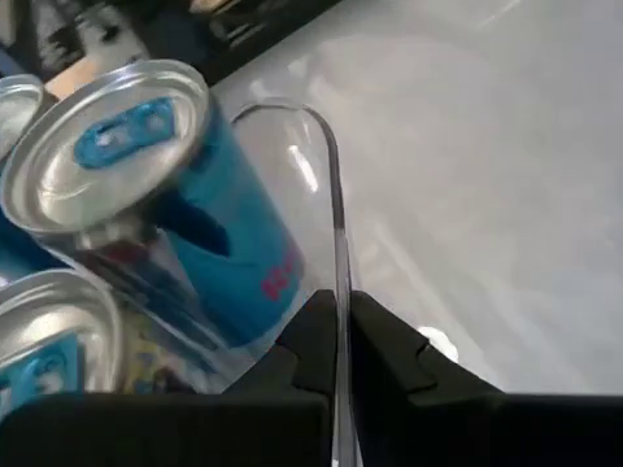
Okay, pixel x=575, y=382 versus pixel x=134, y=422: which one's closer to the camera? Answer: pixel x=134, y=422
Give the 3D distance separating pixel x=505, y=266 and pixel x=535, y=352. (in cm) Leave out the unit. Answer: 4.1
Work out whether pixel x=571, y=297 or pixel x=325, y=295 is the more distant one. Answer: pixel x=571, y=297
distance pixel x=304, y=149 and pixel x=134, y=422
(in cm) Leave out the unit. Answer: 26.3
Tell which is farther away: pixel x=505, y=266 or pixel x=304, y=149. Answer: pixel x=304, y=149
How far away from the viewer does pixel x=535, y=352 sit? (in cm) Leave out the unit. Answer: 17.5
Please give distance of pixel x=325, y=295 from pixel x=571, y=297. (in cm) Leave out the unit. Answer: 13.6
